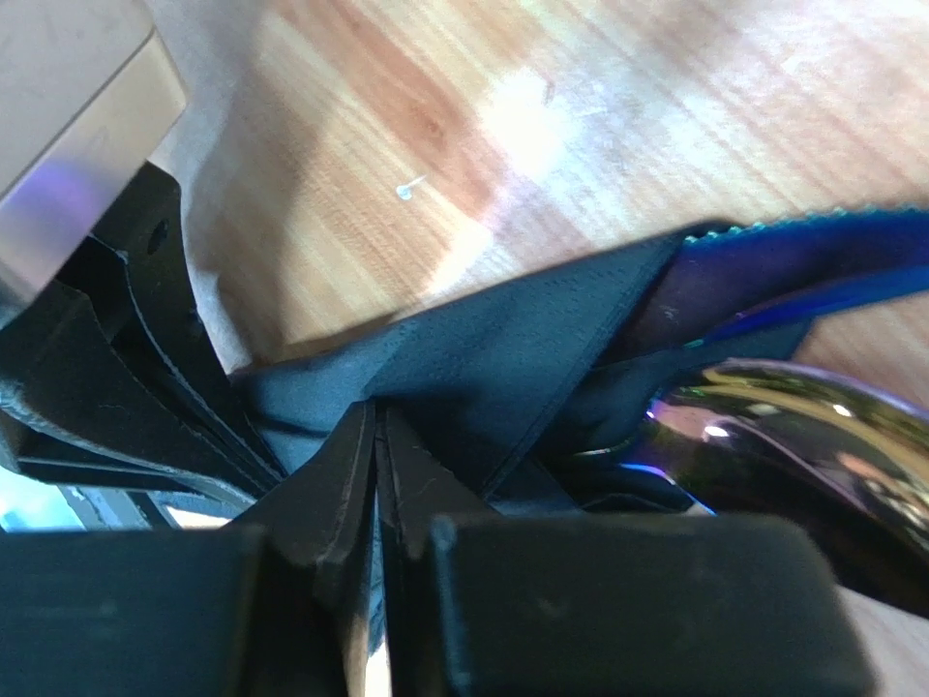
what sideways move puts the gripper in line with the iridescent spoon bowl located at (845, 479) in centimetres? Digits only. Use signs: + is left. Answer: -6.6
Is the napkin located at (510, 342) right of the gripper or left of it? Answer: right
